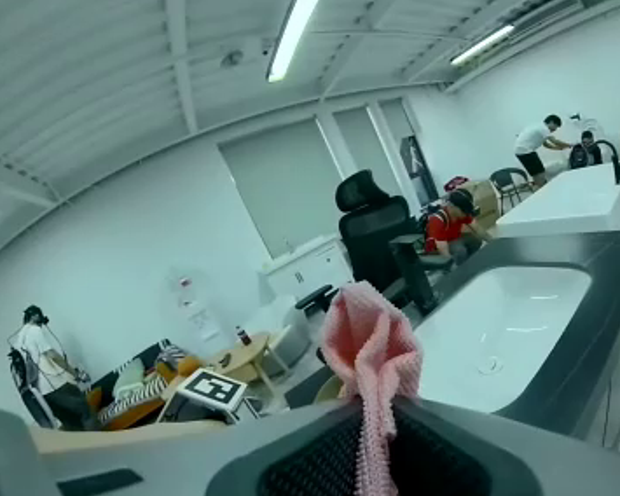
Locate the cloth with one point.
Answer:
(369, 343)

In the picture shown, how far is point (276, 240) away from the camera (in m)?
3.60

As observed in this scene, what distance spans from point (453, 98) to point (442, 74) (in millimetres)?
596

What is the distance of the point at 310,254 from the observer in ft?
10.50

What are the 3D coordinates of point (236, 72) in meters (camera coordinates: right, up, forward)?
(-0.867, 1.880, 2.656)

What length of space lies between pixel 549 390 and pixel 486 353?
0.997 feet

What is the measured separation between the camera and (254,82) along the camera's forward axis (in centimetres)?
300.0

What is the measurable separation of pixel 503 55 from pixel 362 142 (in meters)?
2.85

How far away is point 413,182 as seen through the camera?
4.30 metres

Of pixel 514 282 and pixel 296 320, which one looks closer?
pixel 514 282

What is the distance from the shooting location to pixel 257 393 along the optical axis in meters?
2.11

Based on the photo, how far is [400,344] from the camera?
10.3 cm

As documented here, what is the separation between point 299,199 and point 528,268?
3386 millimetres

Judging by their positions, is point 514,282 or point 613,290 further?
point 514,282

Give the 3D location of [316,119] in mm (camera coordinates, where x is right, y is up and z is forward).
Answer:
(45, 1954, 3878)

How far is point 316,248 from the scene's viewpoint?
3.22 metres

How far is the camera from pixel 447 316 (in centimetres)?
53.7
